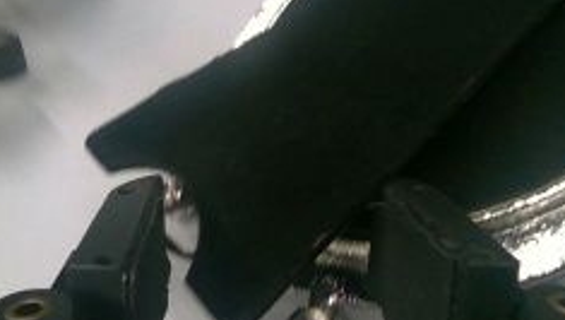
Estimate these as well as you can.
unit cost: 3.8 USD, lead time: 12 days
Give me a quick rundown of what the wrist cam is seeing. A flat, dark panel with a curved notch in its end runs diagonally across the view, with the two black gripper fingers at the bottom. Behind it are some shiny metallic parts on a pale surface. The image is fairly dim and a bit blurry.
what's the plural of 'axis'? axes
From the camera's point of view, is the point at <87, 83> or the point seen at <342, 99> farther away? the point at <87, 83>
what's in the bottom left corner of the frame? A black gripper finger with a brass-coloured ring
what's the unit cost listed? 3.8 USD
